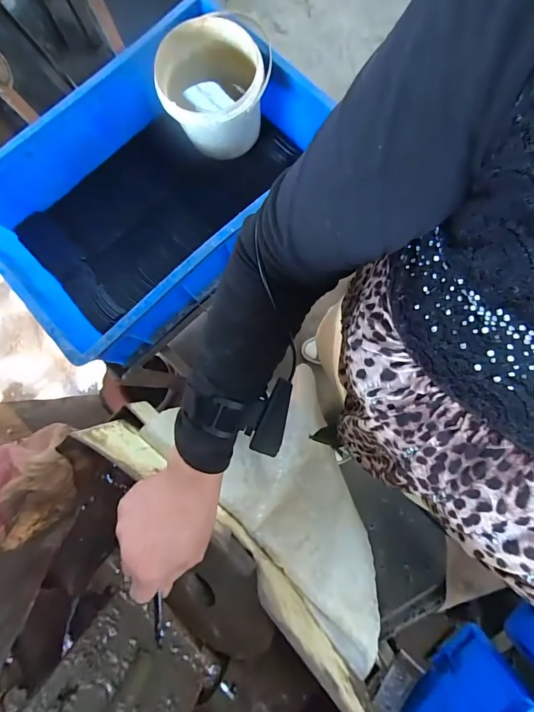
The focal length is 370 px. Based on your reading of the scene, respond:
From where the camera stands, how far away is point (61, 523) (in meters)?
0.505

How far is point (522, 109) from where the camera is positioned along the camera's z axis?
0.115m

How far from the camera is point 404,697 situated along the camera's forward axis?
544 mm

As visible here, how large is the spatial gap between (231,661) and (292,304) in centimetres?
47.2

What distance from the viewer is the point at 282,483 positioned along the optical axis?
53.6 cm

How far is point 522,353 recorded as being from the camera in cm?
17.0

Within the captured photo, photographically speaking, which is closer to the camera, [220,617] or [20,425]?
[220,617]

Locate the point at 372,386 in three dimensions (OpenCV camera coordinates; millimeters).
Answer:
(62, 14, 224)

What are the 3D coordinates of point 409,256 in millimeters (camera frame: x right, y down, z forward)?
(83, -61, 211)

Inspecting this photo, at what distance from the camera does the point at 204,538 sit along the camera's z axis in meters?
0.355

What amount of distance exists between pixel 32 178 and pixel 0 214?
0.081 meters

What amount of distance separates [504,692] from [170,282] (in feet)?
2.073

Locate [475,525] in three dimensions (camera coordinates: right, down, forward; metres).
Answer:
(0.109, 0.085, 0.211)

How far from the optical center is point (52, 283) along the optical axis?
1.919 feet

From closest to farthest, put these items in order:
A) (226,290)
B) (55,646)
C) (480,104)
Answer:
(480,104), (226,290), (55,646)

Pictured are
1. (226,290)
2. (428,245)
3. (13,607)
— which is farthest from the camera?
(13,607)

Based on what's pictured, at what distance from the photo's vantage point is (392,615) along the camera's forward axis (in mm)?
1014

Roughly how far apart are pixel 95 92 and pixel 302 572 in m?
0.723

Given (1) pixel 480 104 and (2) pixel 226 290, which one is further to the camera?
(2) pixel 226 290

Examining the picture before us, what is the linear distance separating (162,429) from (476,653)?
505 millimetres

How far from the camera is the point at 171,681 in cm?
49.3

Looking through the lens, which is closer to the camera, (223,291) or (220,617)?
(223,291)

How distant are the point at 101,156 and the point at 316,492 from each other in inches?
25.91
